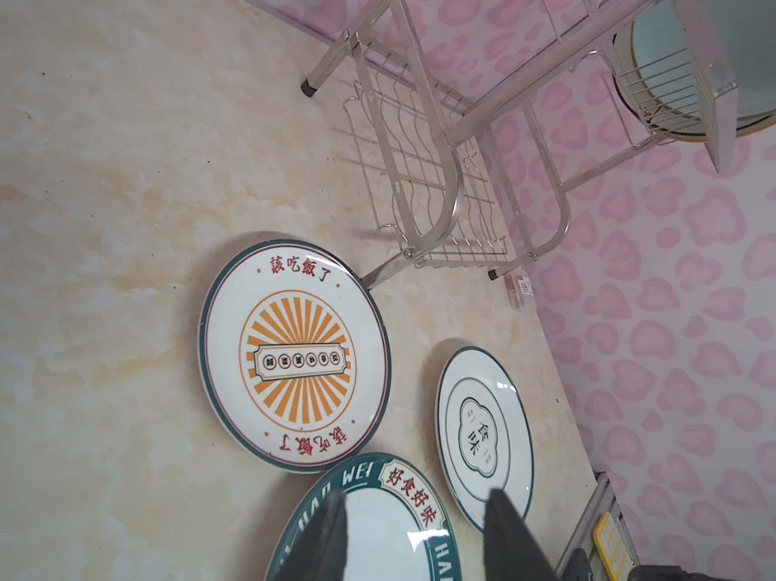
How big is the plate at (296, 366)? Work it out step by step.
Physical span ≈ 17.4 cm
Opposite edges: (279, 240), (310, 471)
Span in pixels = √((310 − 279)² + (471 − 240)²) = 233 px
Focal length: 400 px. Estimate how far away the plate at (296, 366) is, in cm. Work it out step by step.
Depth = focal length × physical span / span in pixels = 400 × 17.4 / 233 = 29.9 cm
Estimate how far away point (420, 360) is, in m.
0.46
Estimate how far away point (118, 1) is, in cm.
31.7
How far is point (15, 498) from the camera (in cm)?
19.2
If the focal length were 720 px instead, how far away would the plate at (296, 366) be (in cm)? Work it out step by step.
Depth = focal length × physical span / span in pixels = 720 × 17.4 / 233 = 53.8 cm
